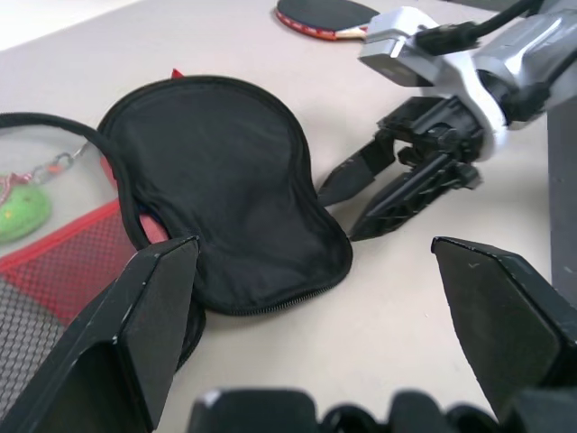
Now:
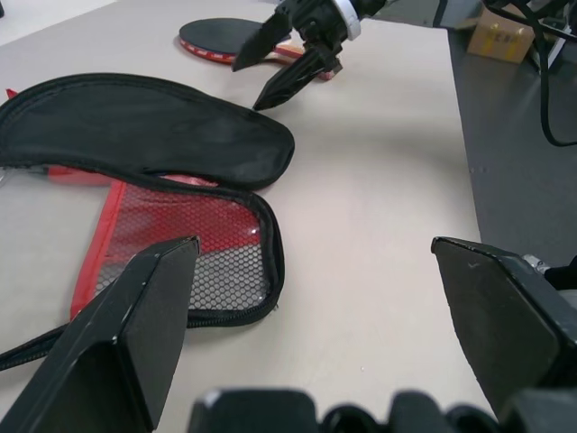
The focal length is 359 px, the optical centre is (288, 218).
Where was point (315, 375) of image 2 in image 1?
[376, 311]
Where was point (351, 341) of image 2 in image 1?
[410, 290]
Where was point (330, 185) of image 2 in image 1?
hidden
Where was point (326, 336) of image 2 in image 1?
[389, 282]
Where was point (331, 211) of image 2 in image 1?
hidden
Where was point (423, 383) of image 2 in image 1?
hidden
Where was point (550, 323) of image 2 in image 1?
on the gripper
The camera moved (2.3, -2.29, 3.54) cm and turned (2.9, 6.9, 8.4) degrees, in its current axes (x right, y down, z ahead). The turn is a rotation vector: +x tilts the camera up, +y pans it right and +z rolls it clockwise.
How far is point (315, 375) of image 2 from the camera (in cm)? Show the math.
Match in image 1: (376, 311)
Lens distortion: small
Without the rotation = (376, 311) rotated by (-2.9, -6.9, -8.4) degrees = (346, 317)
Parallax in y = 317 - 375 = -58 px
Pixels from centre = 317 - 218 = 99 px
Depth = (focal length · move down - pixels from centre · move ahead) / parallax = (359 · (-2.29) - 99 · 3.54) / (-58) = (-822.11 - 350.46) / (-58) = -1172.57 / (-58) = 20.2 cm
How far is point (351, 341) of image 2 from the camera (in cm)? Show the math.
Match in image 1: (410, 290)
Lens distortion: small
Without the rotation = (410, 290) rotated by (-2.9, -6.9, -8.4) degrees = (375, 291)
Parallax in y = 291 - 341 = -50 px
Pixels from centre = 291 - 218 = 73 px
Depth = (focal length · move down - pixels from centre · move ahead) / parallax = (359 · (-2.29) - 73 · 3.54) / (-50) = (-822.11 - 258.42) / (-50) = -1080.53 / (-50) = 21.6 cm
